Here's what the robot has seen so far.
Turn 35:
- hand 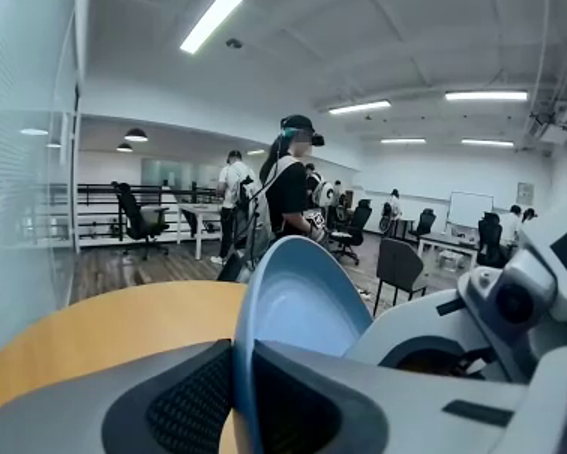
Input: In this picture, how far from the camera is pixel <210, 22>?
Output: 1.75 metres or so.
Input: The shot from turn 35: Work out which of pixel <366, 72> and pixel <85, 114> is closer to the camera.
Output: It's pixel <85, 114>.
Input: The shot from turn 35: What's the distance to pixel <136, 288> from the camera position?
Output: Roughly 0.66 metres from the viewpoint.
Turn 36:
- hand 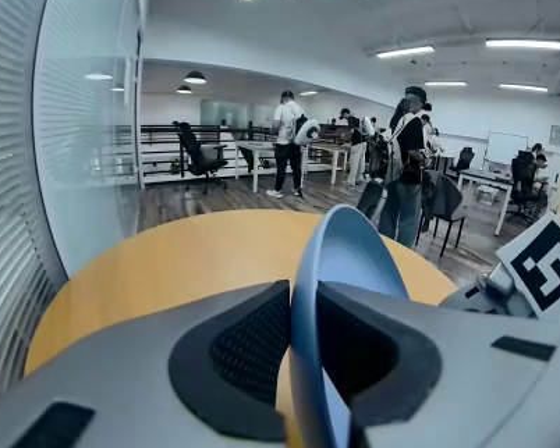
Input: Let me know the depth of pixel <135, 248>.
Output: Roughly 0.57 metres.
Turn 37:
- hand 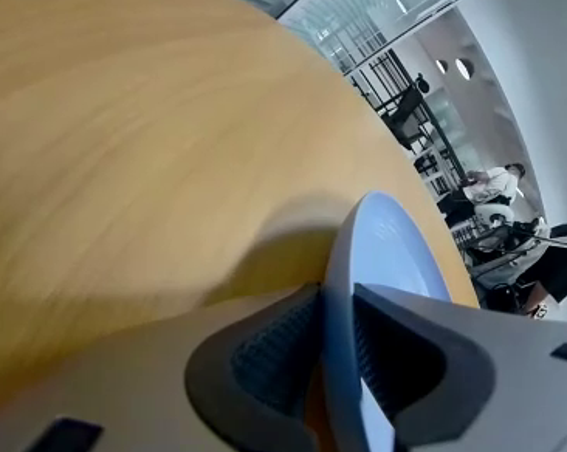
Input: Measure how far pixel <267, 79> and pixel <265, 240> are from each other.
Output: About 0.16 metres.
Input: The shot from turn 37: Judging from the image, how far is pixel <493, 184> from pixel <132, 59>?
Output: They're about 2.84 metres apart.
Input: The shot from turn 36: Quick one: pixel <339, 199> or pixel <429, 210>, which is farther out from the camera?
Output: That's pixel <339, 199>.
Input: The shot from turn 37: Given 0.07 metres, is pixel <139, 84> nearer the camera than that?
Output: no
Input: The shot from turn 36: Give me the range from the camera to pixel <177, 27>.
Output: The depth is 2.26 metres.
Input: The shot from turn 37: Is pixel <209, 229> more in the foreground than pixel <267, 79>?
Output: yes
